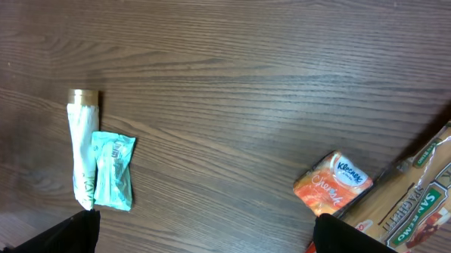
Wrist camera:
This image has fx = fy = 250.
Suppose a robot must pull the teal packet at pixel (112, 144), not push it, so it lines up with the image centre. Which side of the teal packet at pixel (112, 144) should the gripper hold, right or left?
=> right
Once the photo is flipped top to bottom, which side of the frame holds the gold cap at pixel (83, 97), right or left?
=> left
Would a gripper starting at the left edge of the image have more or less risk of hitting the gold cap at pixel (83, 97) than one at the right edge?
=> more
